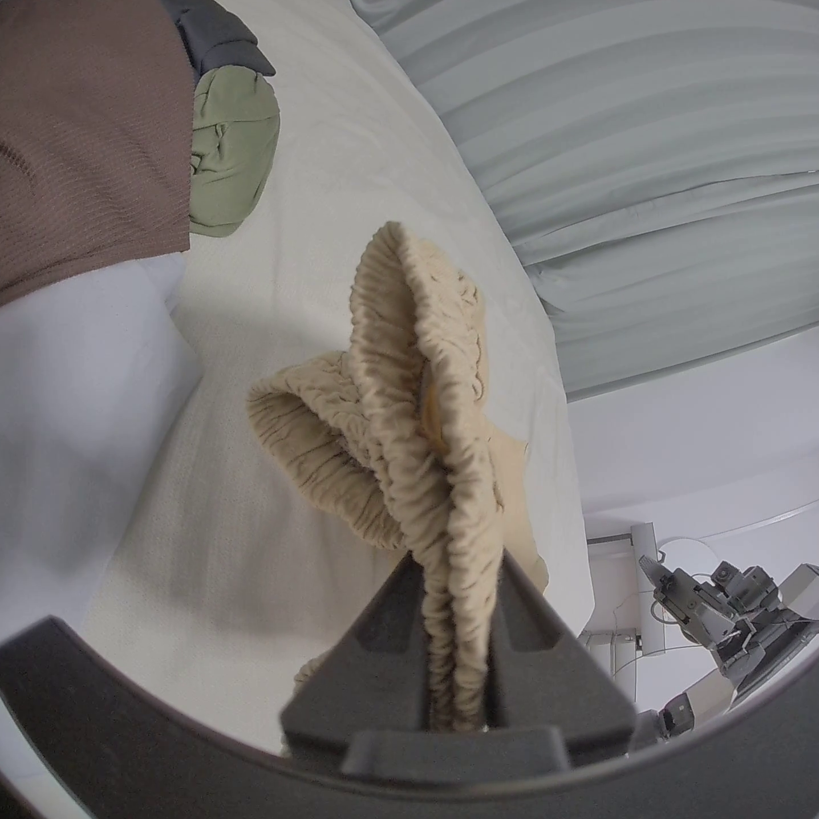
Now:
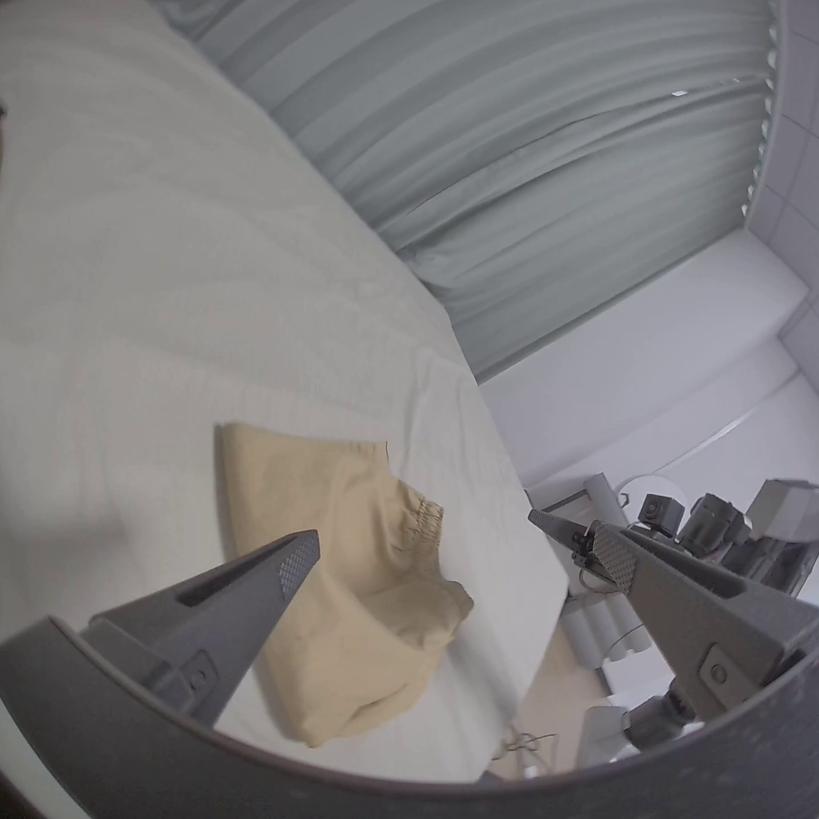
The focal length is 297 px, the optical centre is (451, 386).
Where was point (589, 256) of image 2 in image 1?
[699, 310]
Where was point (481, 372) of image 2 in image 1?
[570, 393]
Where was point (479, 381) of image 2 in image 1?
[568, 402]
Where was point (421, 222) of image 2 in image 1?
[554, 245]
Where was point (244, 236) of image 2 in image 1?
[448, 249]
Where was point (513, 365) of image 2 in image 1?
[599, 395]
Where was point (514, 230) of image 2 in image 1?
[636, 271]
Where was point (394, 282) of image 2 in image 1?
[524, 298]
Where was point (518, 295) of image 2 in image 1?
[623, 331]
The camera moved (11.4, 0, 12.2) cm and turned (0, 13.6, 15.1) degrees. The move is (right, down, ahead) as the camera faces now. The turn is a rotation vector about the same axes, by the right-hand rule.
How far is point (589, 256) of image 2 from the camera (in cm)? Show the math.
In image 1: (699, 310)
Lens distortion: too large to triangulate
Estimated depth ≈ 155.3 cm
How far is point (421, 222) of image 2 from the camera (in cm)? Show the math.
In image 1: (554, 245)
Lens distortion: too large to triangulate
Estimated depth ≈ 114.4 cm
